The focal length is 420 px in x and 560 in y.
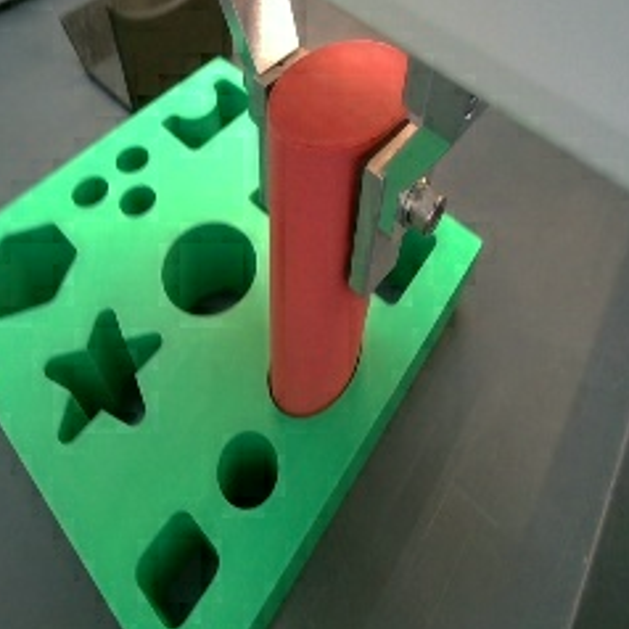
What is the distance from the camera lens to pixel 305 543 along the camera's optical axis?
18.3 cm

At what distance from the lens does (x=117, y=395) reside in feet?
0.777

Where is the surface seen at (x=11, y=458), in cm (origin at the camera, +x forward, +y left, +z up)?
(22.7, 17.2, -6.2)

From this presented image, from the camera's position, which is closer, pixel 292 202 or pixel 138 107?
pixel 292 202

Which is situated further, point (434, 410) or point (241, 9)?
point (434, 410)

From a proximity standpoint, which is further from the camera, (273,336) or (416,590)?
(416,590)

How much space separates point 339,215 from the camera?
136 mm

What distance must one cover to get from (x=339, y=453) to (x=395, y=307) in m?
0.071

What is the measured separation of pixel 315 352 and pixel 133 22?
0.941 ft

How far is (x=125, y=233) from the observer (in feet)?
0.786

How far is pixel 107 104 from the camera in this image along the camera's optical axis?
37.5cm

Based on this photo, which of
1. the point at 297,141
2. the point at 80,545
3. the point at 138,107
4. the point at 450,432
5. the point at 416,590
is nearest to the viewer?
the point at 297,141

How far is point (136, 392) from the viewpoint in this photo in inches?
9.74

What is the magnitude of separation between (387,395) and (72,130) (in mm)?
330

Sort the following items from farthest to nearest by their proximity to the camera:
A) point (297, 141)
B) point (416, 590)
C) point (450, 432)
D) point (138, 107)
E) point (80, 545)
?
point (138, 107) → point (450, 432) → point (416, 590) → point (80, 545) → point (297, 141)

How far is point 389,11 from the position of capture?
0.249 ft

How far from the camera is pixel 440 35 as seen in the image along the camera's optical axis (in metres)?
0.073

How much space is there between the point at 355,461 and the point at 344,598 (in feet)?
0.182

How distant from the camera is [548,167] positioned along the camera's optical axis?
0.369m

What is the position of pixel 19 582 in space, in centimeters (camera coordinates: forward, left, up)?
(20.0, 14.7, -10.1)

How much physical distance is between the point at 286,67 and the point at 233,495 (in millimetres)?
154

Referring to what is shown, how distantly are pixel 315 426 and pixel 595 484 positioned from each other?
0.564 ft

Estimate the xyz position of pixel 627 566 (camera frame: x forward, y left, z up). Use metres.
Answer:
(0.205, -0.151, -0.091)
